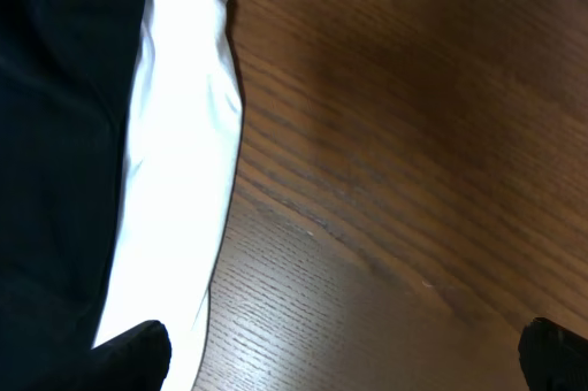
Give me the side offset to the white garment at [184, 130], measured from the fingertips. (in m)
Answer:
0.091 m to the left
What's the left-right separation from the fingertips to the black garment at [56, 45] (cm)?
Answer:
15.0 cm to the left
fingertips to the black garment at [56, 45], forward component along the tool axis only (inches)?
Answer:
5.5 in
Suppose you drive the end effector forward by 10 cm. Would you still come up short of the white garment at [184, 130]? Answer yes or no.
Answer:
yes
